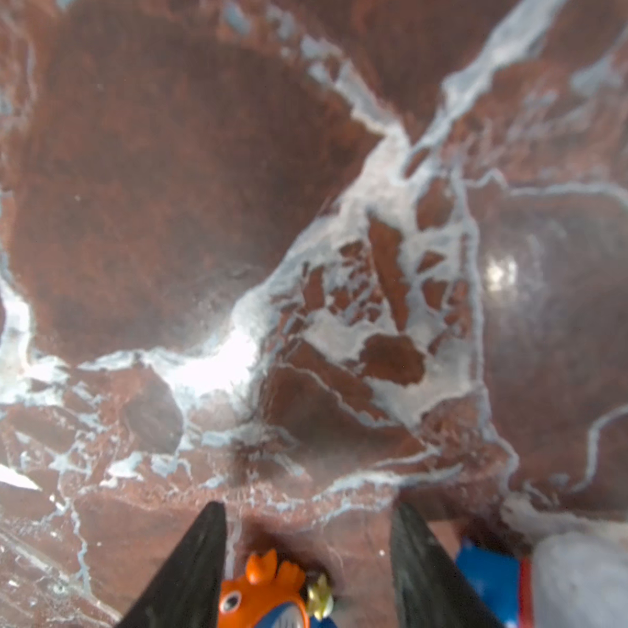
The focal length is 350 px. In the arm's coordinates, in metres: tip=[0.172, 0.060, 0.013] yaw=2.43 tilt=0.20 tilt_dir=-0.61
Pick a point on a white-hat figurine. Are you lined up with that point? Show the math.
White-hat figurine: pixel (597, 581)
Where the gripper would land: (304, 495)
Error right in the picture ≈ 0.067 m
Error up in the picture ≈ 0.006 m, ignoring height (the point only appears below the landing spot because of the viewpoint)
Picture right, in the arm's axes = (cos(yaw), sin(yaw)) = (cos(2.43), sin(2.43)) = (-0.757, 0.653)
Picture up, in the arm's axes = (-sin(yaw), cos(yaw)) = (-0.653, -0.757)
Move = error right × picture right + error up × picture up = 0.067 × (-0.757, 0.653) + 0.006 × (-0.653, -0.757) = (-0.055, 0.039) m
New position = tip + move = (0.172, 0.060) + (-0.055, 0.039) = (0.117, 0.099) m
Distance to move = √((-0.055)² + 0.039²) = 0.067 m
Lined up (within 0.02 m)? 0.067 ≥ 0.02, so no
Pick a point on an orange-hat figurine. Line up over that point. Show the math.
Orange-hat figurine: pixel (266, 595)
Where the gripper would land: (304, 495)
Error right in the picture ≈ -0.009 m
Error up in the picture ≈ -0.028 m
Picture right, in the arm's axes = (cos(yaw), sin(yaw)) = (cos(2.43), sin(2.43)) = (-0.757, 0.653)
Picture up, in the arm's axes = (-sin(yaw), cos(yaw)) = (-0.653, -0.757)
Move = error right × picture right + error up × picture up = -0.009 × (-0.757, 0.653) + (-0.028) × (-0.653, -0.757) = (0.025, 0.015) m
New position = tip + move = (0.172, 0.060) + (0.025, 0.015) = (0.197, 0.075) m
Distance to move = √(0.025² + 0.015²) = 0.029 m
Lined up already (within 0.02 m)? 0.029 ≥ 0.02, so no
